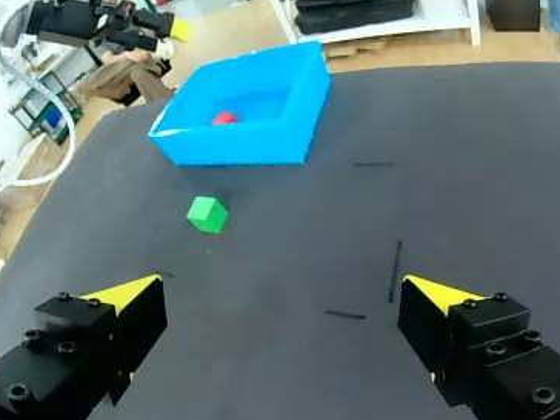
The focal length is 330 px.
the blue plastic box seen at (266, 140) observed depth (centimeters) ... 36.0
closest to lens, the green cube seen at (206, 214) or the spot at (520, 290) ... spot at (520, 290)
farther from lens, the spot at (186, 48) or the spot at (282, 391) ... spot at (186, 48)
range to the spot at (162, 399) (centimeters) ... 27.7
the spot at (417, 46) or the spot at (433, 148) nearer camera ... spot at (433, 148)
